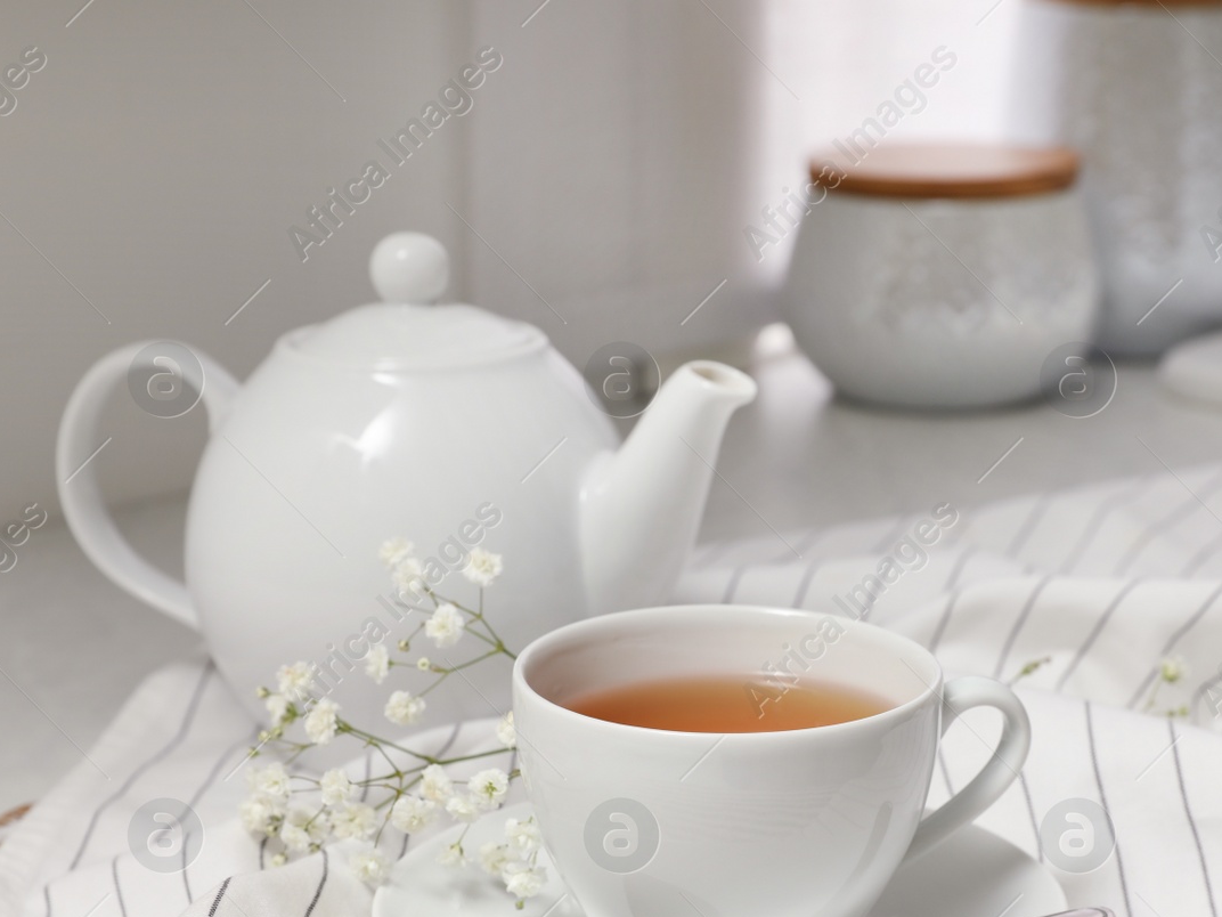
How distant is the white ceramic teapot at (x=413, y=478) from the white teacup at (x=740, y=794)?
about 19.8 cm
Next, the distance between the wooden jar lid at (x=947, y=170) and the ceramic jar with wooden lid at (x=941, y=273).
about 5.1 cm
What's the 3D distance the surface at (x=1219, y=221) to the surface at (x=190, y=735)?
about 64.9 cm
